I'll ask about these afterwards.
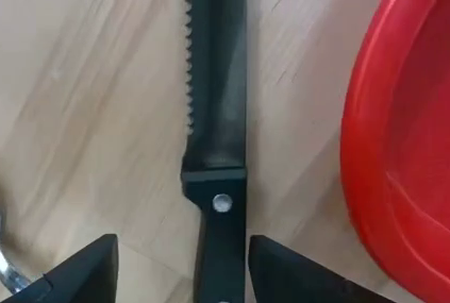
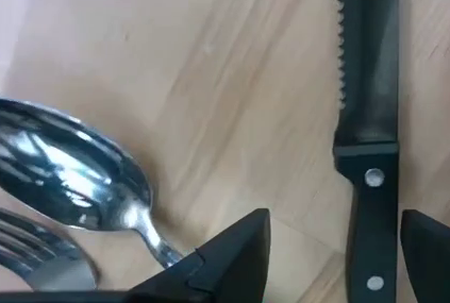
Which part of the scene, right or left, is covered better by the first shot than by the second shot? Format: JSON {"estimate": "right"}
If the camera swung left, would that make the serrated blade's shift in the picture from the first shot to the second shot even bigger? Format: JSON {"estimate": "yes"}
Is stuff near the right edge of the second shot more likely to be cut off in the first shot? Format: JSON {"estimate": "no"}
